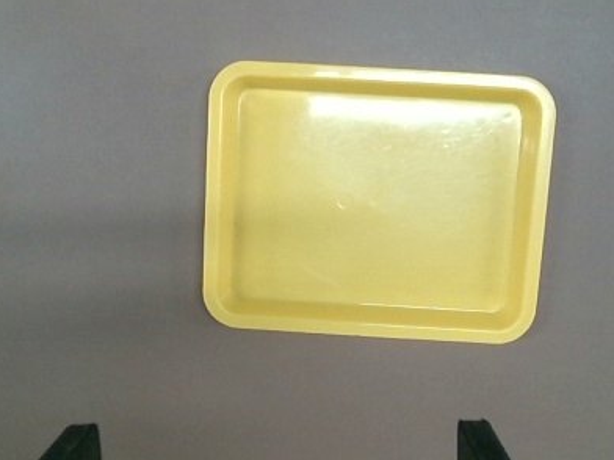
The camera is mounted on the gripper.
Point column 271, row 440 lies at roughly 66 cm from the camera.
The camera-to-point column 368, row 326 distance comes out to 61 cm.
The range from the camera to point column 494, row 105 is 60 cm.
